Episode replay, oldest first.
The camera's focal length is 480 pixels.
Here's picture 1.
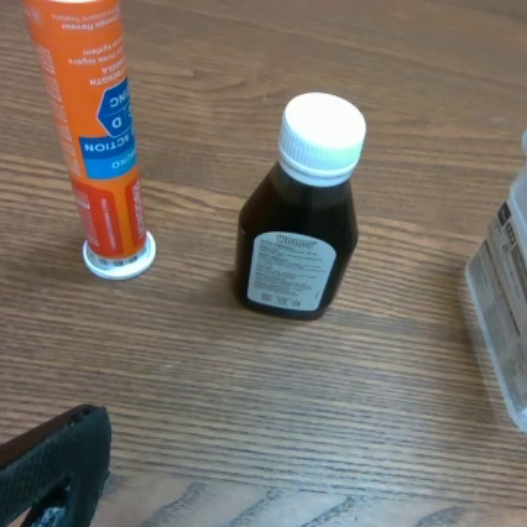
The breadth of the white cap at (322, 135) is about 0.03 m.
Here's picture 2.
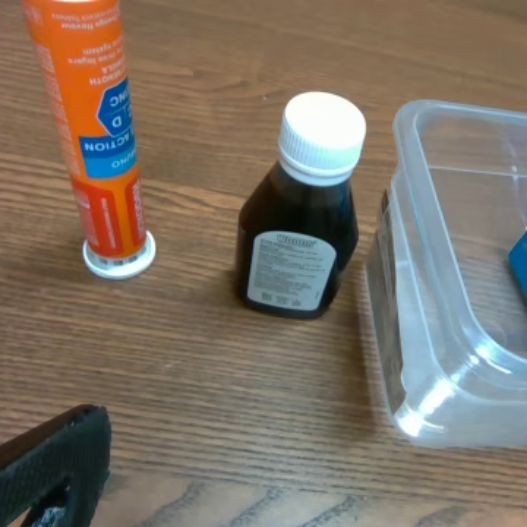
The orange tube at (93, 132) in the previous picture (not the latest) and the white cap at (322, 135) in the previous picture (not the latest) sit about 0.08 m from each other.
